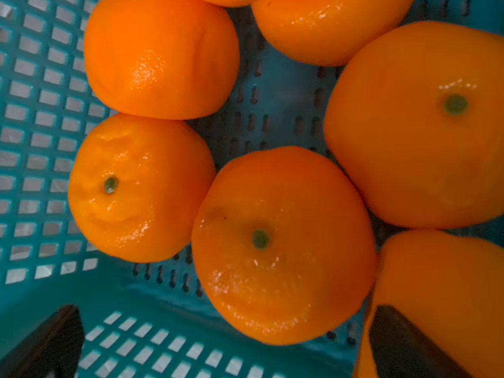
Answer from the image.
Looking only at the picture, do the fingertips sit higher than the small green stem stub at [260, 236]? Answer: no
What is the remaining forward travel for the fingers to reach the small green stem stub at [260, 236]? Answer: 0.025 m
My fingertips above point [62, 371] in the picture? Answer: yes
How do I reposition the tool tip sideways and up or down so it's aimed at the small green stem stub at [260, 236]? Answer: 0.012 m right; 0.009 m up
